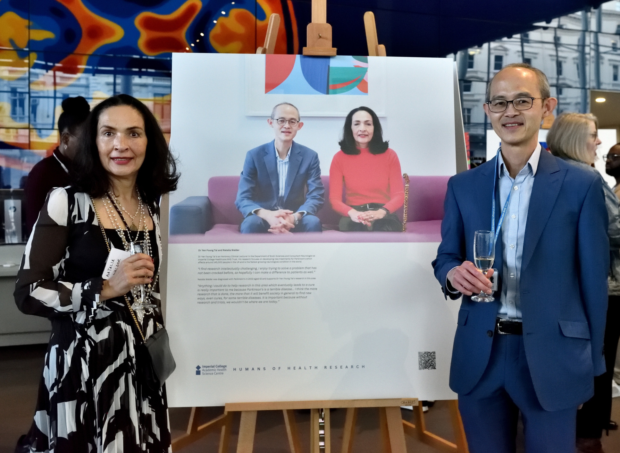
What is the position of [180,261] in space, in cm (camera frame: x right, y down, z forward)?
(-56, 15, 223)

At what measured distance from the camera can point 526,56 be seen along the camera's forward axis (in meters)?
7.68

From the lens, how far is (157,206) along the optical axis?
6.80ft

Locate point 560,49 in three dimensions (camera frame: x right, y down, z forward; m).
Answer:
(3.84, -2.70, 7.91)

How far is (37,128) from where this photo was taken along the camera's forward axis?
5859 millimetres

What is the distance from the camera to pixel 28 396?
423 cm

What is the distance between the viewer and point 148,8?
5945 mm

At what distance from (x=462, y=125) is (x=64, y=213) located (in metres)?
1.74

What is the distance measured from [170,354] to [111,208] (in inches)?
21.9

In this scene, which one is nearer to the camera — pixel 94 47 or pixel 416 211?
pixel 416 211

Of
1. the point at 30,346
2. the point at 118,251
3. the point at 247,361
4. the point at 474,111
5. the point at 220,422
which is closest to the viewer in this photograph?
the point at 118,251

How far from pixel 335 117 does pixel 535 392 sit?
4.55 feet

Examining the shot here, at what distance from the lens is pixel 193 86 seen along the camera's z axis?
7.57 ft

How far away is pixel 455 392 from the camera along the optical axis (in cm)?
202

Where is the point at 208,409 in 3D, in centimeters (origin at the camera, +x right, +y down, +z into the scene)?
(-79, 144, 406)

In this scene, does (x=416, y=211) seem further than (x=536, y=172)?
Yes

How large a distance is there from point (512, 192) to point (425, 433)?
1.77 meters

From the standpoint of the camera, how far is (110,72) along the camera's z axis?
5957mm

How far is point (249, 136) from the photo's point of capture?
2314 mm

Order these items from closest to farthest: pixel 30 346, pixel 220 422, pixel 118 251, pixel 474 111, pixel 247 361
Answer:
pixel 118 251 < pixel 247 361 < pixel 220 422 < pixel 30 346 < pixel 474 111

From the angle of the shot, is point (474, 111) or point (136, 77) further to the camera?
point (474, 111)

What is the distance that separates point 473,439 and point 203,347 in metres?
1.13

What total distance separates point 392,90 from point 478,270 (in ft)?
3.53
